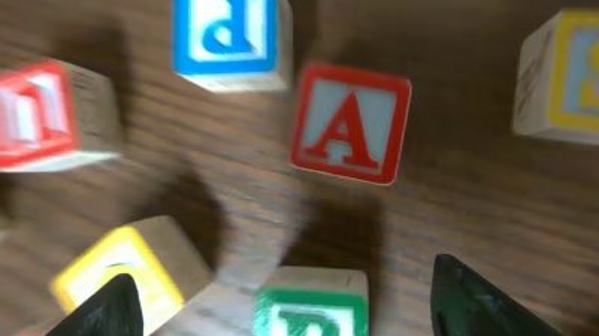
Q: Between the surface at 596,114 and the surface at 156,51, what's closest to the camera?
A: surface at 596,114
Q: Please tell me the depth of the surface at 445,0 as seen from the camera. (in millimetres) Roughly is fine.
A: 158
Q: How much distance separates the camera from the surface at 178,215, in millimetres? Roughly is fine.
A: 169
